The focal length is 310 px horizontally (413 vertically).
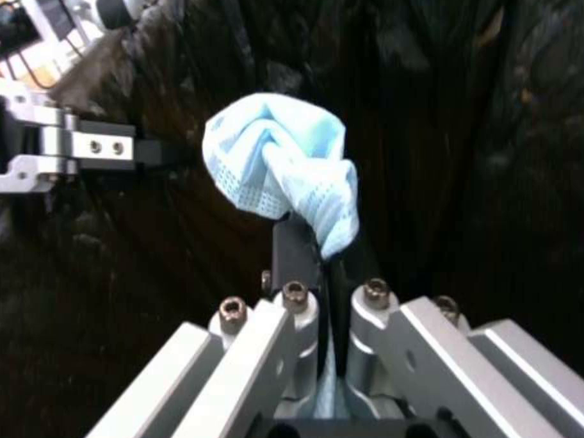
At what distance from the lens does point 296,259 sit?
106 millimetres

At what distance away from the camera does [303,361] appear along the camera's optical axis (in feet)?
0.295

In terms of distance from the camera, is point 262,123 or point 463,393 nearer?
point 463,393

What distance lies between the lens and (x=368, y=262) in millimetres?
103

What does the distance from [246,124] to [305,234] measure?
0.039 meters

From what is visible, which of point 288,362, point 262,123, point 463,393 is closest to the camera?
point 463,393

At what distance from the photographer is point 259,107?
0.119m

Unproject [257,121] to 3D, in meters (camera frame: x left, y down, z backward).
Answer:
(0.013, -0.028, -0.118)

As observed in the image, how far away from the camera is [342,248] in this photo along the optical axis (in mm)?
107

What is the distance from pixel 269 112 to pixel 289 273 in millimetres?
48

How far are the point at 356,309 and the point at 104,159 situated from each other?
16.3cm

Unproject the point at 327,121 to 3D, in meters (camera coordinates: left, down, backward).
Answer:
(-0.013, -0.028, -0.119)

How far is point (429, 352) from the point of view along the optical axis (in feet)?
0.229

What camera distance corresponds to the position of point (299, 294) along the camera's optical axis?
0.091 metres

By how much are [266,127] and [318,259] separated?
0.041 metres

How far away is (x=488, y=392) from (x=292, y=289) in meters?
0.051

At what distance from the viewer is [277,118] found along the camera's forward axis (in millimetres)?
118

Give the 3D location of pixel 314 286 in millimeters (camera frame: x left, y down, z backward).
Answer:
(-7, 16, -98)

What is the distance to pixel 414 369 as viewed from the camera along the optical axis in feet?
0.248

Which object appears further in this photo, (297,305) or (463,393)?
(297,305)

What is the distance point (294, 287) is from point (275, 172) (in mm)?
36

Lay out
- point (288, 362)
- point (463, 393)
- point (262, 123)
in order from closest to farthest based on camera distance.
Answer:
point (463, 393)
point (288, 362)
point (262, 123)

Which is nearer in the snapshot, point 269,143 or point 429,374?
point 429,374
